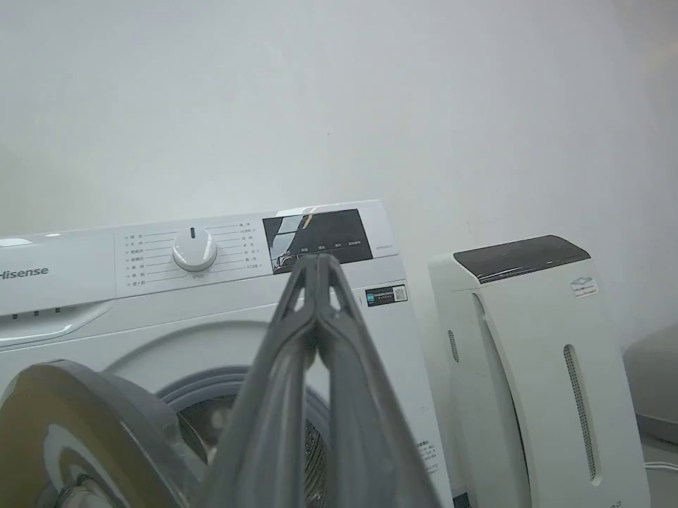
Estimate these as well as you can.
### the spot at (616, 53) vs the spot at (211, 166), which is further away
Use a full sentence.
Depth comparison of the spot at (616, 53) and the spot at (211, 166): the farther is the spot at (616, 53).

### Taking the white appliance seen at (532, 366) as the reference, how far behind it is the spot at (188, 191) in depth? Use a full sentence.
The spot at (188, 191) is farther from the camera than the white appliance seen at (532, 366) by 0.214 m.

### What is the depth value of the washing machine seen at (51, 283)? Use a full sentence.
Along the camera's viewing axis, the washing machine seen at (51, 283) is 0.392 m out.

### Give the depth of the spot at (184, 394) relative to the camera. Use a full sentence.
The distance from the camera to the spot at (184, 394) is 0.421 m.

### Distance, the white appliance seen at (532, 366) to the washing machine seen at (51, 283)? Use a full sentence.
The washing machine seen at (51, 283) lies at a distance from the white appliance seen at (532, 366) of about 0.863 m.

